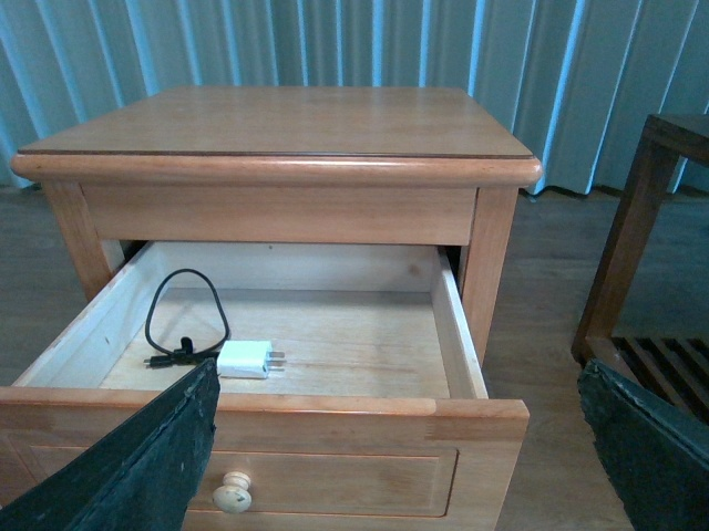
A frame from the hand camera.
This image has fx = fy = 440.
### Give the pixel coordinates of a charger.
x=245, y=358

